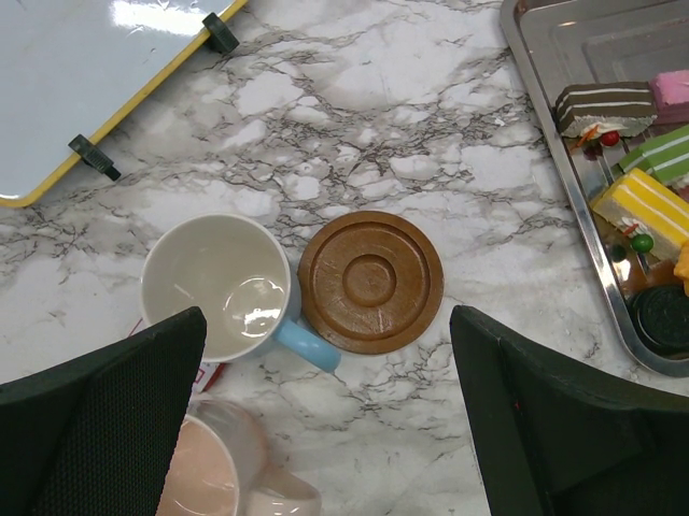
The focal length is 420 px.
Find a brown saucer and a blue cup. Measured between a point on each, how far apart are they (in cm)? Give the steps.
Brown saucer: pixel (370, 282), depth ≈ 32.0 cm
Blue cup: pixel (221, 285), depth ≈ 30.6 cm
Gap in the image plane ≈ 10.9 cm
Depth gap = 32.0 − 30.6 = 1.4 cm
Distance = √(gap in the image plane² + depth gap²) = √(10.9² + 1.4²) = 11.0 cm
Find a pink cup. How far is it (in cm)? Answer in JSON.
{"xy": [210, 474], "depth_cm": 29.7}
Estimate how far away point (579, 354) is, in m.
0.307
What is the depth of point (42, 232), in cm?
34.6
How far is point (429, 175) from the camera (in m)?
0.345
